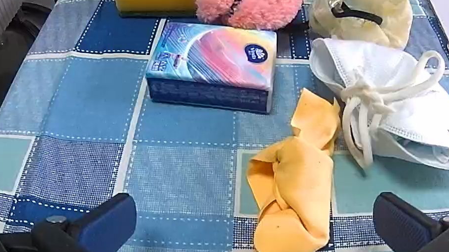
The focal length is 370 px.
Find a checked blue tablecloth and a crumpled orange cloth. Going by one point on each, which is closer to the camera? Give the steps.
Checked blue tablecloth: at (69, 91), depth ≈ 21.5 cm
Crumpled orange cloth: at (297, 195), depth ≈ 16.2 cm
Comparison: 16.2 < 21.5
Closer to the camera: crumpled orange cloth
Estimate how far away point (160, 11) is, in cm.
25.7
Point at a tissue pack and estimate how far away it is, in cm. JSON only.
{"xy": [215, 67], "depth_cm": 20.6}
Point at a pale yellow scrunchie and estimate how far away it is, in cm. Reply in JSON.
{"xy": [366, 7], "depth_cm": 24.8}
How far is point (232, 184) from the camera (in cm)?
18.3
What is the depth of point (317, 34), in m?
0.255
